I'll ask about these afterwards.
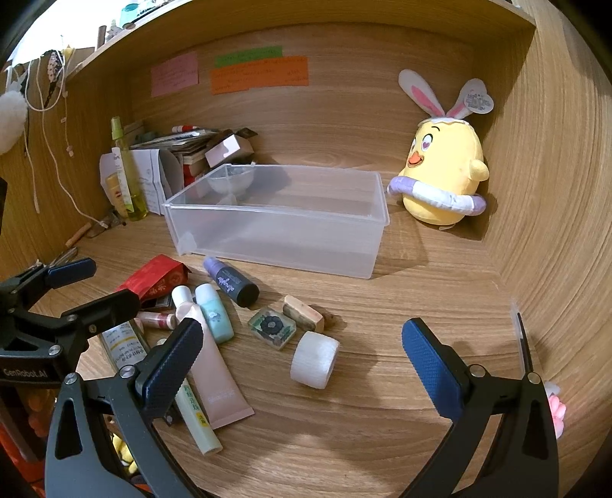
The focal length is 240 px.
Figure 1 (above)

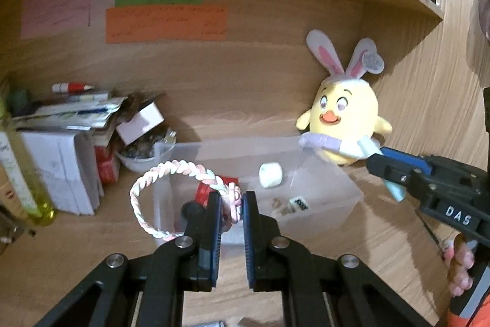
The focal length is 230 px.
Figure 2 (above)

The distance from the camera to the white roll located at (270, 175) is 35.2 centimetres.
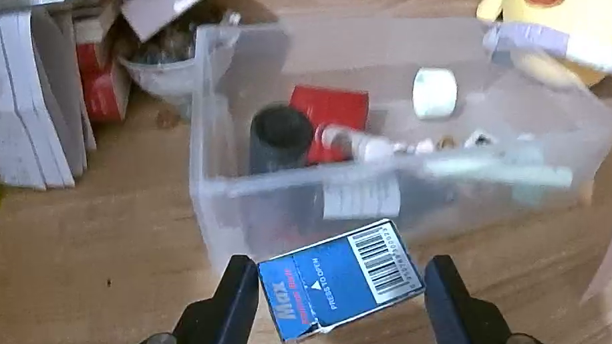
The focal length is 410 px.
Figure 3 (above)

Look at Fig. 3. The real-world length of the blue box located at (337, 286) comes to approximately 4.7 centimetres.
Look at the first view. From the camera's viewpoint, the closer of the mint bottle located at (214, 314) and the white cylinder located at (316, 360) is the white cylinder.
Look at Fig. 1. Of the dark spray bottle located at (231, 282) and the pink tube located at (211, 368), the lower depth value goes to the pink tube.
